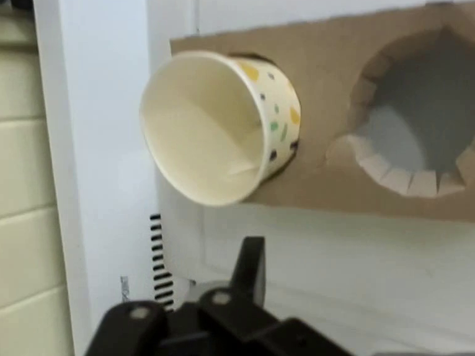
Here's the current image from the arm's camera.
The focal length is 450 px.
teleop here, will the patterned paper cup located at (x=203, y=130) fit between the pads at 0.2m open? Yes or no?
Yes.
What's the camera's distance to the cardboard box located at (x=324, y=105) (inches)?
Approx. 10in.
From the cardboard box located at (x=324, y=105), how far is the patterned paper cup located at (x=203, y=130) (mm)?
Approx. 82mm.
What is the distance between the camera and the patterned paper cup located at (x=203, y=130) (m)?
Approx. 0.29m.
